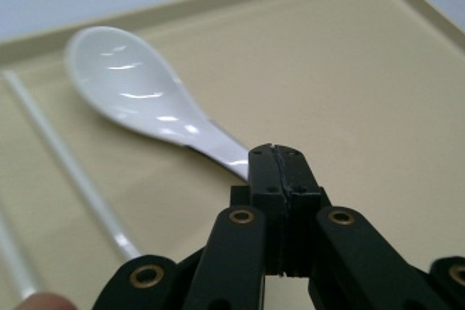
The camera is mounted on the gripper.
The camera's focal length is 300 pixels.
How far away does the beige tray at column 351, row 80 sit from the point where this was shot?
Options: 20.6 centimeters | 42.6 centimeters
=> 20.6 centimeters
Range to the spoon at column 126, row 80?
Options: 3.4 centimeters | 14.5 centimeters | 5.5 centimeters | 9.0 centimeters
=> 14.5 centimeters
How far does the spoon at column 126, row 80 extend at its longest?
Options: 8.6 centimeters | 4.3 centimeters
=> 8.6 centimeters
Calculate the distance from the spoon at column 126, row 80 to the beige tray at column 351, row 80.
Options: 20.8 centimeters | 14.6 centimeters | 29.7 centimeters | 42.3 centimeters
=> 14.6 centimeters
